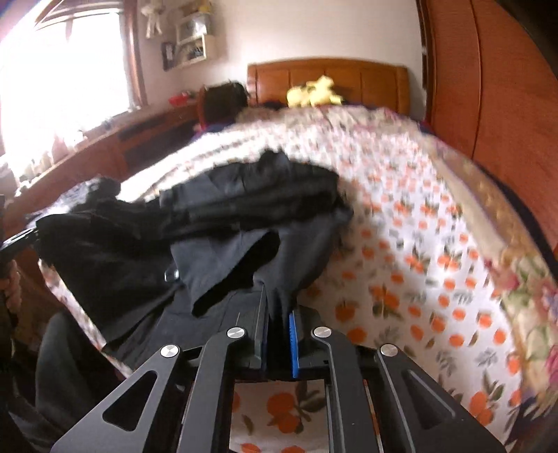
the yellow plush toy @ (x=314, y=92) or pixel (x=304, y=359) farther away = yellow plush toy @ (x=314, y=92)
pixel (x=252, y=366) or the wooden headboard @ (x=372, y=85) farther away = wooden headboard @ (x=372, y=85)
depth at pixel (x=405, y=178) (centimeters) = 51.8
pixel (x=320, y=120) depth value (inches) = 51.0
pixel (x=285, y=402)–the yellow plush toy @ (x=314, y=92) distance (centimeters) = 186.5
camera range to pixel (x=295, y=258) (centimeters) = 22.8
